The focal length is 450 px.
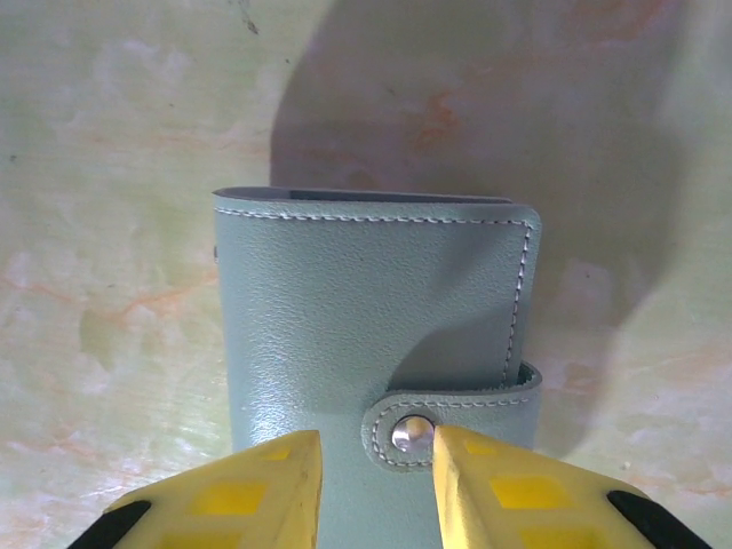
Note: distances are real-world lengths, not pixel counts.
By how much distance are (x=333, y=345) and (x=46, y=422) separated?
119 mm

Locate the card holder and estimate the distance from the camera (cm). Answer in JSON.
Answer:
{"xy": [378, 309], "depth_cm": 9.8}

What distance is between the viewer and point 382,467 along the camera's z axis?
0.343 ft

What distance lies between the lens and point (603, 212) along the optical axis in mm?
109

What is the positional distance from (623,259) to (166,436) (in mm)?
146

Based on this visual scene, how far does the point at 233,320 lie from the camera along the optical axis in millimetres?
105

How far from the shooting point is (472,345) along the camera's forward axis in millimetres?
101

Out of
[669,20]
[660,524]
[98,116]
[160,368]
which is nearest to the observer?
[660,524]

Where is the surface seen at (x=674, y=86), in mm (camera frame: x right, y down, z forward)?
(69, -43, 99)

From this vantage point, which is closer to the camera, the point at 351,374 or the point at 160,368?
the point at 351,374

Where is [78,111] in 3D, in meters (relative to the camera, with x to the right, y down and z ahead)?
(-0.078, -0.044, 0.118)

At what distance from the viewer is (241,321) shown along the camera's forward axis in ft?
0.339

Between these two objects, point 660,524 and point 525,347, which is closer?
point 660,524

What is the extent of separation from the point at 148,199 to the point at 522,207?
9.8 cm

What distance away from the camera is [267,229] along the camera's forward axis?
0.312ft

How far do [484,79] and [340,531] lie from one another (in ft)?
0.383

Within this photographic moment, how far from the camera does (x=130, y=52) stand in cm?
11.2

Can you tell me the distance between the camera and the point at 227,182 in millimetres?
118
